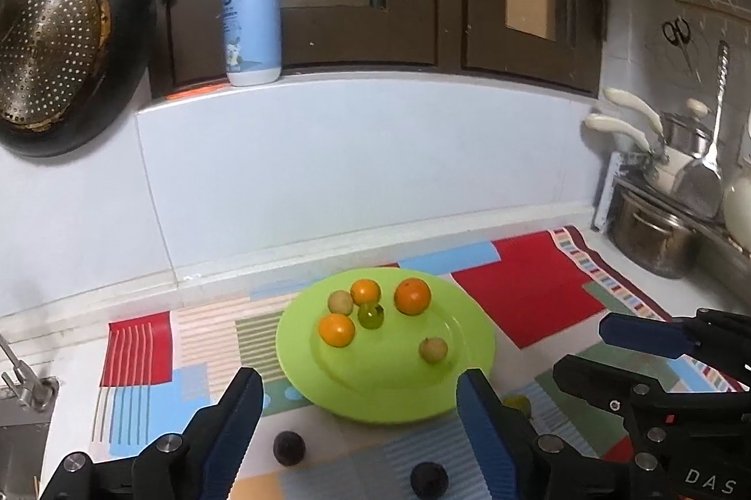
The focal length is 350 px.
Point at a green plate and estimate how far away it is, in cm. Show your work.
Location: (301, 353)
Endpoints: (276, 349), (495, 342)
Apparent size = √((495 - 276)² + (349 - 342)²) = 219 px
Physical size ≈ 21.5 cm
Distance from the camera = focal length × physical size / apparent size = 350 × 21.5 / 219 = 34.4 cm
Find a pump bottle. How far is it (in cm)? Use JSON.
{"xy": [251, 26], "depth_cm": 26.3}
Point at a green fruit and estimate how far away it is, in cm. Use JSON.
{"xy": [371, 315], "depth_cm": 35.7}
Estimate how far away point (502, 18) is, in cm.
38.2
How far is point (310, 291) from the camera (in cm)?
39.7
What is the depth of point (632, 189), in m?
0.460
